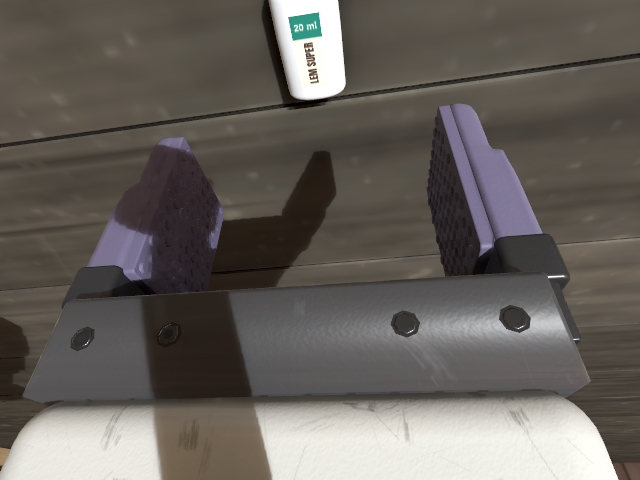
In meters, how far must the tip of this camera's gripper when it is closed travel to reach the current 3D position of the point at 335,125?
0.098

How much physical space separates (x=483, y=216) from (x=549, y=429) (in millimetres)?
45

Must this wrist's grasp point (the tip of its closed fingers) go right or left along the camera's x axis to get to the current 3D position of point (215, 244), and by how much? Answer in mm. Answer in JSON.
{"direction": "left", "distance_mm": 37}

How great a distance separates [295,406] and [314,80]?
15.5cm

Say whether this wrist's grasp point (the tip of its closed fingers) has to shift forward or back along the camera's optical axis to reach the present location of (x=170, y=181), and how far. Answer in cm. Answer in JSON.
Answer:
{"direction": "back", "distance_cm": 2.1}

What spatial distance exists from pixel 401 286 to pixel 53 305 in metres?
0.463

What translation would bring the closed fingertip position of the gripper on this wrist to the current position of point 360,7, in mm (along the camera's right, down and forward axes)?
(20, -80, 38)

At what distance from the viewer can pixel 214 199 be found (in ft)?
0.452

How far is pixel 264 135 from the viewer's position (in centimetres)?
22.2

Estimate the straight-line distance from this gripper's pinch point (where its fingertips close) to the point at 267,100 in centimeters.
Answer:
9.5

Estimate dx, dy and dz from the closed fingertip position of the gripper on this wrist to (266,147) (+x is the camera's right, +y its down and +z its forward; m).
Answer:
(-0.032, -0.032, 0.101)

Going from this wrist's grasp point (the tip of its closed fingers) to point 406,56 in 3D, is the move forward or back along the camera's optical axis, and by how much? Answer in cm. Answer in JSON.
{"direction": "forward", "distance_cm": 5.5}

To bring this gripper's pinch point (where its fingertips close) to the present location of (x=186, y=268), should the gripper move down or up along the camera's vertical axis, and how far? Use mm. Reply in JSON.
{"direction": "down", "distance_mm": 35}

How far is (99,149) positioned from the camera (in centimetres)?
23.2

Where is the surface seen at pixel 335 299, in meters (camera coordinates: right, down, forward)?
(0.003, 0.011, 0.067)

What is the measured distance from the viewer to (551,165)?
240 millimetres

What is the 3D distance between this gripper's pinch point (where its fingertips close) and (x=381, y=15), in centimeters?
9.3

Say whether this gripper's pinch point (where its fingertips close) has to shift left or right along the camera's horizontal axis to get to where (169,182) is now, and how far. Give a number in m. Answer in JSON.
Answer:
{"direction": "left", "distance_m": 0.042}

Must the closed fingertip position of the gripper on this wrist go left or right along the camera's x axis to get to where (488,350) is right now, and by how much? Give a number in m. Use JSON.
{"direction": "right", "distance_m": 0.029}

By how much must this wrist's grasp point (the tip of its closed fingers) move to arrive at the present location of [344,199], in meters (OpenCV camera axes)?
(0.020, -0.004, 0.138)
